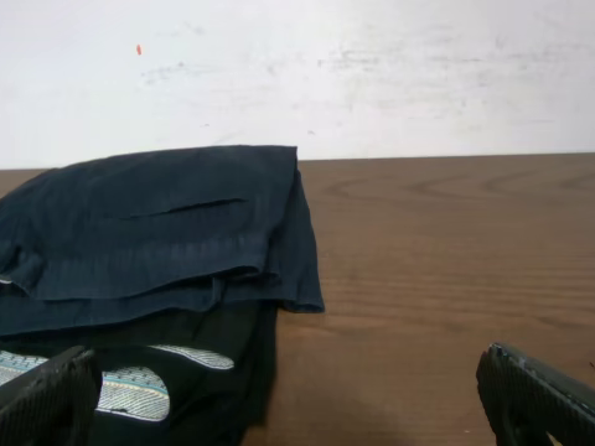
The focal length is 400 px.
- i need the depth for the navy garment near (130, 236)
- 12.3 inches.
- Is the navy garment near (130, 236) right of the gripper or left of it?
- Left.
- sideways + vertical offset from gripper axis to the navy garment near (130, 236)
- Left 4.9 inches / down 2.9 inches.
